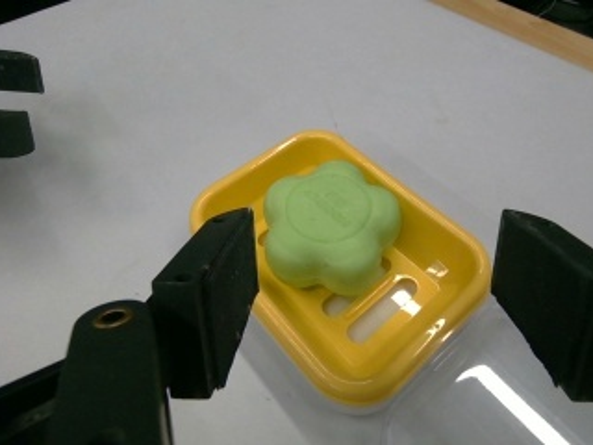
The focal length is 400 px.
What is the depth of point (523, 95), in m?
0.291
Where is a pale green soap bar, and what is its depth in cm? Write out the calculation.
Pixel: (330, 214)
Edges: (269, 228), (399, 228)
Size in the image = 399 − 269 = 130 px
Physical size ≈ 5.9 cm
Depth = focal length × physical size / size in the image = 400 × 5.9 / 130 = 18.2 cm
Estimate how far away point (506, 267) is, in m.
0.096
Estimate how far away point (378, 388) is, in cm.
14.7
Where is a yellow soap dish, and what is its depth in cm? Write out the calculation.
Pixel: (358, 342)
Edges: (265, 327), (405, 187)
Size in the image = √((405 − 265)² + (327 − 187)²) = 198 px
Physical size ≈ 9.3 cm
Depth = focal length × physical size / size in the image = 400 × 9.3 / 198 = 18.8 cm
